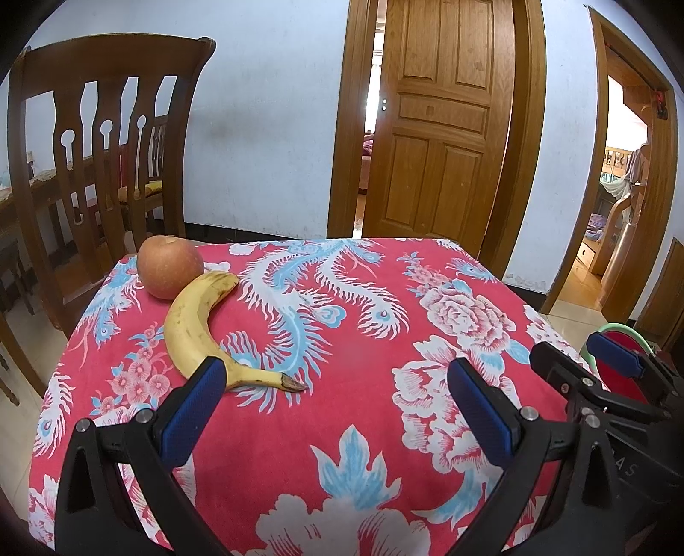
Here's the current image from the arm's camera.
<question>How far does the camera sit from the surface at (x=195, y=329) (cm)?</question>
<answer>about 17.2 cm</answer>
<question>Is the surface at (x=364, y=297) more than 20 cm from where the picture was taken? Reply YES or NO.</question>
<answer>YES</answer>
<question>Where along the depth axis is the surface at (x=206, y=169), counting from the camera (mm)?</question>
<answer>about 1325 mm</answer>
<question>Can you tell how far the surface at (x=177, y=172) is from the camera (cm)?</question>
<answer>about 44.2 cm</answer>
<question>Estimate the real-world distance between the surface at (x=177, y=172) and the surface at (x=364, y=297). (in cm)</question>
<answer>about 46.9 cm</answer>
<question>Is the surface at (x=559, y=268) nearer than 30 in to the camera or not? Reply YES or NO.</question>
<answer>NO</answer>
